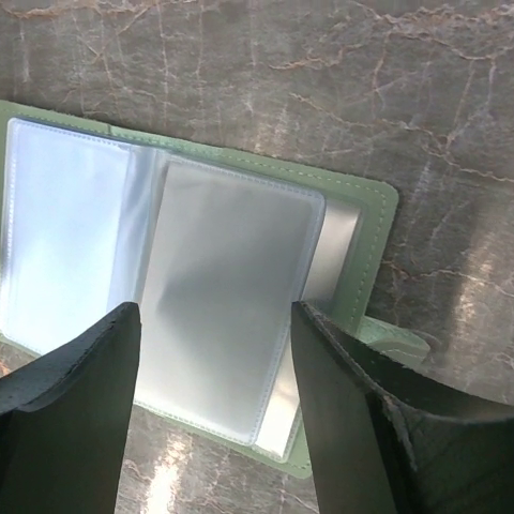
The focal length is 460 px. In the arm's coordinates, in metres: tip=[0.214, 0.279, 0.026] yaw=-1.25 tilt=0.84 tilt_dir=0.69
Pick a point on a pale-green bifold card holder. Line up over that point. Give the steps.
Pale-green bifold card holder: pixel (207, 232)
Going straight down, the gripper lands at: (231, 303)
Offset right in the image: about -0.009 m
Offset up in the image: about 0.025 m
Image right, in the arm's axes = (cos(yaw), sin(yaw)) = (cos(-1.25), sin(-1.25)) = (0.315, -0.949)
Image up, in the arm's axes = (-sin(yaw), cos(yaw)) = (0.949, 0.315)
Move = offset right * image right + offset up * image up = -0.009 * (0.315, -0.949) + 0.025 * (0.949, 0.315) = (0.021, 0.016) m
Goal = tip + move = (0.214, 0.279) + (0.021, 0.016) = (0.235, 0.295) m
Length of the move = sqrt(0.021^2 + 0.016^2) = 0.026 m
Lined up to begin with (within 0.02 m)? 0.026 >= 0.02, so no
